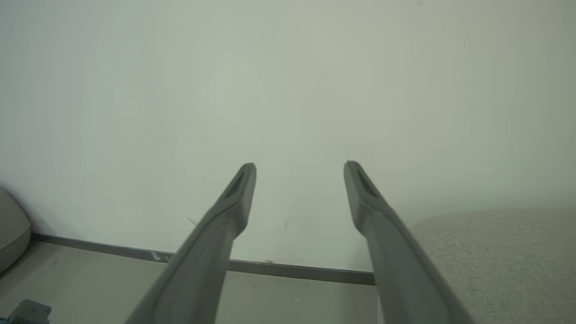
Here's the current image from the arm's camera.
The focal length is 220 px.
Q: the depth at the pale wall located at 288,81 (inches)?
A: about 13.5 in
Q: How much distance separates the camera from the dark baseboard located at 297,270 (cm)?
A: about 55.8 cm
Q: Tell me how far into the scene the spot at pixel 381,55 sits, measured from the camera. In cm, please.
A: about 29.8 cm
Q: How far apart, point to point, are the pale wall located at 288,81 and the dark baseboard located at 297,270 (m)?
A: about 0.452 m
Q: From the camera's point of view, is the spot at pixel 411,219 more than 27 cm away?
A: yes
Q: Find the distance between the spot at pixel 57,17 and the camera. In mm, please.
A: about 371 mm
